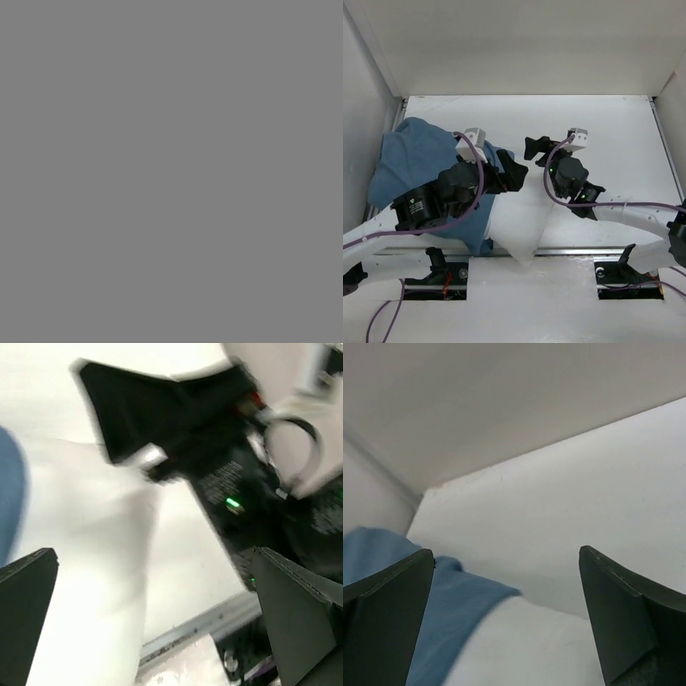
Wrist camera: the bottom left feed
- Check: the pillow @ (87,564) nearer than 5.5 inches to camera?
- No
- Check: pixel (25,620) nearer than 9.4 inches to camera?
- Yes
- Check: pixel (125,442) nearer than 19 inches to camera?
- Yes
